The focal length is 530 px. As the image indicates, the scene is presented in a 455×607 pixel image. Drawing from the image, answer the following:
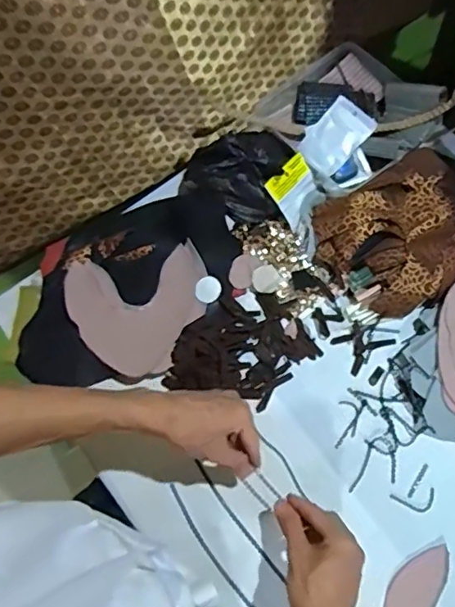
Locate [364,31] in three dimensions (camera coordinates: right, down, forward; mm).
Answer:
(231, -457, 865)

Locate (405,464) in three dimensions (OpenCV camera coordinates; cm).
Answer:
(21.6, 19.4, 64.2)

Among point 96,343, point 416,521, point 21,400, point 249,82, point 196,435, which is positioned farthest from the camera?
point 249,82

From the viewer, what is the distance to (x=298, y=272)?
70.6 centimetres

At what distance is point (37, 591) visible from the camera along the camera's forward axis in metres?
0.343

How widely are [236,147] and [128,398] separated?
14.77 inches

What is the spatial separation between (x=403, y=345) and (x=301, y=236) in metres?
0.197

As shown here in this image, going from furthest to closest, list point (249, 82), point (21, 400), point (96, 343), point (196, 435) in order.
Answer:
1. point (249, 82)
2. point (96, 343)
3. point (196, 435)
4. point (21, 400)

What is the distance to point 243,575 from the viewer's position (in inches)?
24.30

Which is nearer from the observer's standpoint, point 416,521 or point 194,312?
point 416,521

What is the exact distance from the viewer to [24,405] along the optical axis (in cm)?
45.6

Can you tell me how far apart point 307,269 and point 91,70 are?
355 mm

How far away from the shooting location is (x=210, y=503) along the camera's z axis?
0.648 m

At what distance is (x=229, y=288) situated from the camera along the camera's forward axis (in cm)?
72.0

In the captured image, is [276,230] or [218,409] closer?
[218,409]

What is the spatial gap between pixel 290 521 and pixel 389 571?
147mm

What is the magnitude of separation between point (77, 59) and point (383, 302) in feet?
1.509

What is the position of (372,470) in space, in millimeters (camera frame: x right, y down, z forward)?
(176, 201, 644)

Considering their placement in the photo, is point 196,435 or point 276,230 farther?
point 276,230

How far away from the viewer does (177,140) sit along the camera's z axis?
0.813 metres

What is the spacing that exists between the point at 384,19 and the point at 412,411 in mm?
656

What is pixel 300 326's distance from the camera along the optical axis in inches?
27.88

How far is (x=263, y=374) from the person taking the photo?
2.262 ft
